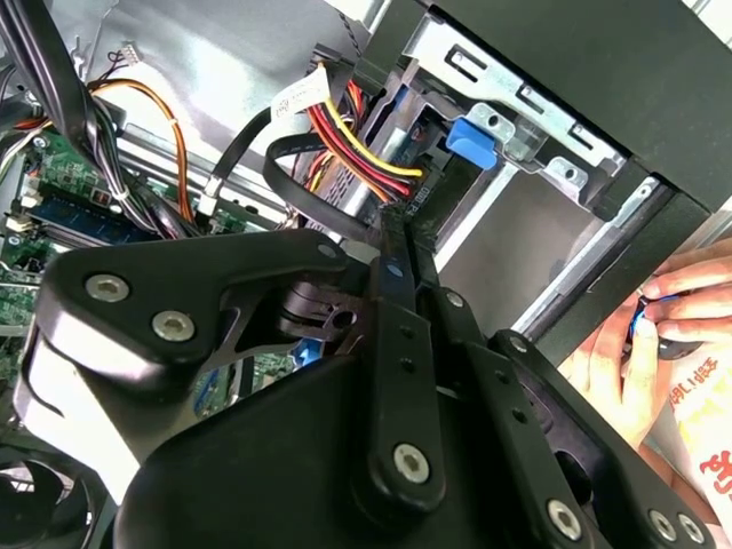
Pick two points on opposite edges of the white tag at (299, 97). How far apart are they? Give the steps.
Physical size ~ 2.5 cm
Endpoints: (271, 117), (327, 80)
Size in pixels = sqrt((327 - 271)**2 + (117 - 80)**2) = 67 px
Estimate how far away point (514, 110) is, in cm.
13.3
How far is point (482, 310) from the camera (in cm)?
23.5
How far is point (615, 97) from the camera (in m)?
0.129
